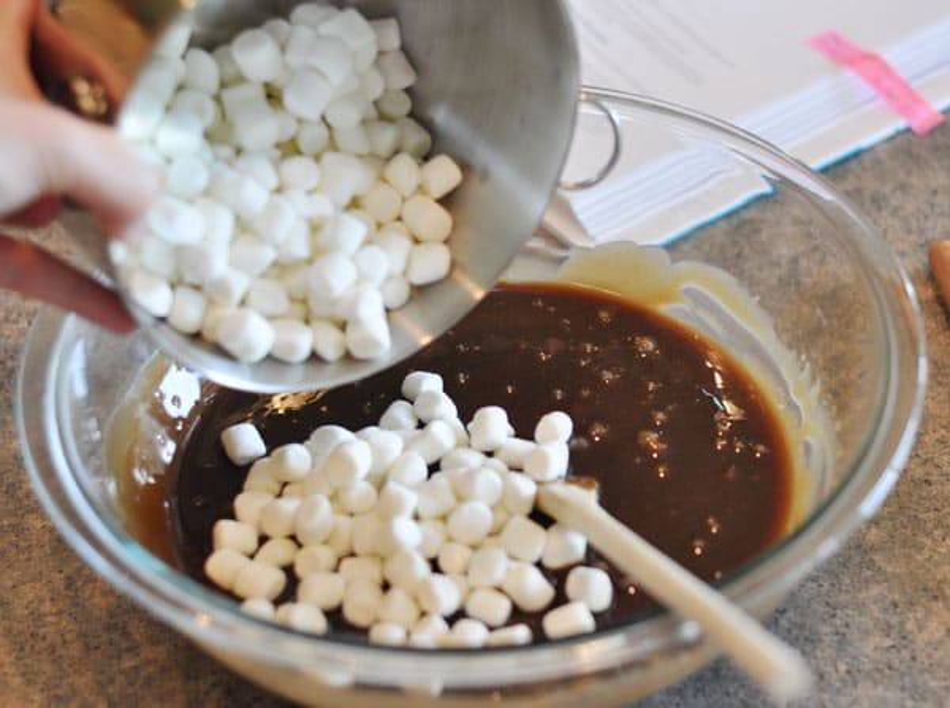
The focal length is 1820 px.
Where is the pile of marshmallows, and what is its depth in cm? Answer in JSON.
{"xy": [407, 528], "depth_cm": 46.9}
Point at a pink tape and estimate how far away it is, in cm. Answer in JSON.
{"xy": [879, 79], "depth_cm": 66.3}
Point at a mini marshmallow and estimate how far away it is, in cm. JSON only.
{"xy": [244, 334], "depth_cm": 45.5}
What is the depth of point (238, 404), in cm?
52.6
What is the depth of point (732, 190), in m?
0.577
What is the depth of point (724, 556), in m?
0.479
